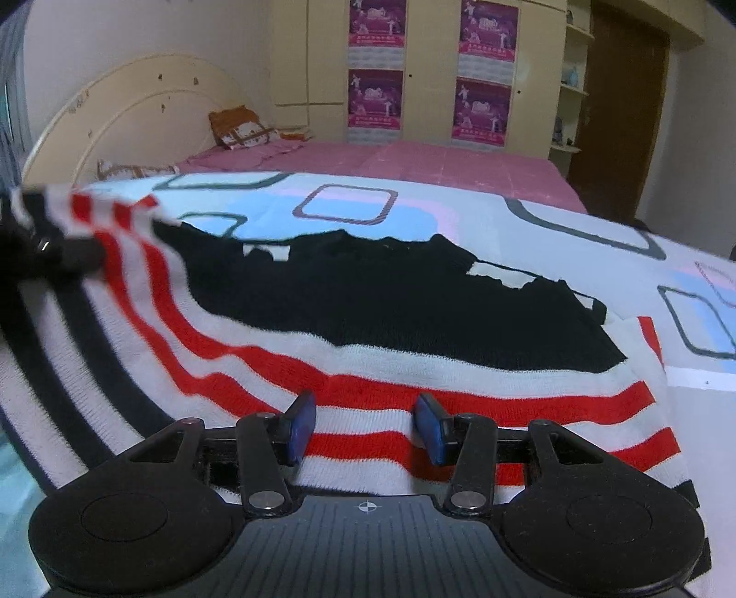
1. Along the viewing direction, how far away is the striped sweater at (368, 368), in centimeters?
About 17.2 cm.
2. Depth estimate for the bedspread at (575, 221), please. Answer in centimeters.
The bedspread at (575, 221) sits about 38.2 cm away.
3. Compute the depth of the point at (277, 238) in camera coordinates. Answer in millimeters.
Maybe 313 mm.
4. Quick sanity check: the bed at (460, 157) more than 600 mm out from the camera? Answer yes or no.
yes
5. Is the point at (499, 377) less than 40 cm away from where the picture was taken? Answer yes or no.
yes
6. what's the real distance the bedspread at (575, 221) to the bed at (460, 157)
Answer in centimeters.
Estimated: 128.5 cm.
